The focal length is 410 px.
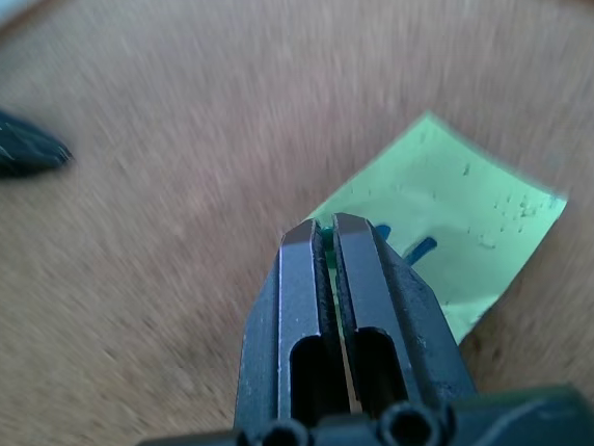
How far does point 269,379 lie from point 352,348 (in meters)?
0.01

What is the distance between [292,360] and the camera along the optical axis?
6.3 centimetres

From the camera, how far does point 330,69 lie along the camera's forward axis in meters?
0.17

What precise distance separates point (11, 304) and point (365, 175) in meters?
0.13

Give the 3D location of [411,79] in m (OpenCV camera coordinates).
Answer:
(0.046, -0.058, 0.164)

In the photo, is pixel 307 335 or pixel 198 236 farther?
pixel 198 236

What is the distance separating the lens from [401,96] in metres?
0.16

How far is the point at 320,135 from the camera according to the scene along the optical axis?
0.522 feet

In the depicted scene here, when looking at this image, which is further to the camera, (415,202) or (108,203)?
(108,203)

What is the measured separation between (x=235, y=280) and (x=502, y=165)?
0.10 metres

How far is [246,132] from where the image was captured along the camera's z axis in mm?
165

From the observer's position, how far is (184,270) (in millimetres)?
140

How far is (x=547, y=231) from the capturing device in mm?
125

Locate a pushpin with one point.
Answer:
(327, 243)

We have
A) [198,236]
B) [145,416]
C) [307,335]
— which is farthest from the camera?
[198,236]

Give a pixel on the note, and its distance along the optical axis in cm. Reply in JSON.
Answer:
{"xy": [450, 229], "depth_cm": 11.7}

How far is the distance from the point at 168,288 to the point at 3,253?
0.242 feet

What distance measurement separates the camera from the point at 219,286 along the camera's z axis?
0.14m

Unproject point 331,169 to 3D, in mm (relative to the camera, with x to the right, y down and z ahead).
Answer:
(13, -20, 151)
